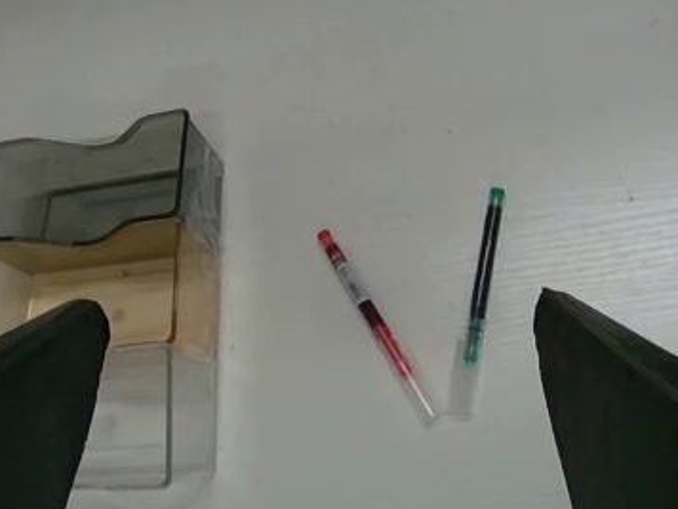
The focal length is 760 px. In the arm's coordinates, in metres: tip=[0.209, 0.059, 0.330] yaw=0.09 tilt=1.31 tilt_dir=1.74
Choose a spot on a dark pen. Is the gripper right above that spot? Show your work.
Dark pen: at (482, 277)
Spot straight below the gripper: (494, 469)
Offset right in the image ≈ 0.003 m
Offset up in the image ≈ 0.112 m
Image right, in the arm's axes = (cos(yaw), sin(yaw)) = (cos(0.09), sin(0.09)) = (0.996, 0.090)
Image up, in the arm's axes = (-sin(yaw), cos(yaw)) = (-0.090, 0.996)
Move = offset right × image right + offset up × image up = 0.003 × (0.996, 0.090) + 0.112 × (-0.090, 0.996) = (-0.007, 0.112) m
Target = tip + move = (0.209, 0.059) + (-0.007, 0.112) = (0.202, 0.171) m
Length of the move = √((-0.007)² + 0.112²) = 0.112 m
Lined up (within 0.02 m)? 0.112 ≥ 0.02, so no
